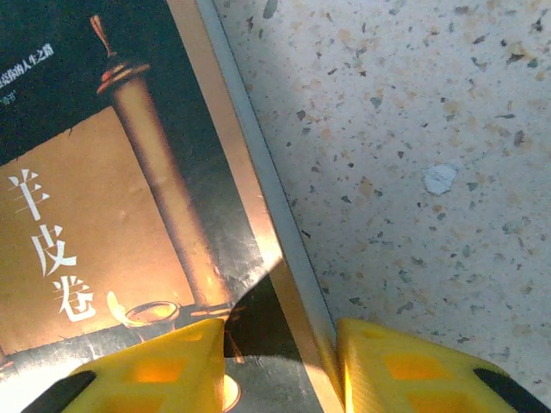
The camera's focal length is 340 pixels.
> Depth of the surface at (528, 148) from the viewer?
8.1 centimeters
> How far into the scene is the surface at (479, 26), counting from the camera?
7.9 centimeters
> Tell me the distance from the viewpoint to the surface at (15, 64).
9.2 centimeters
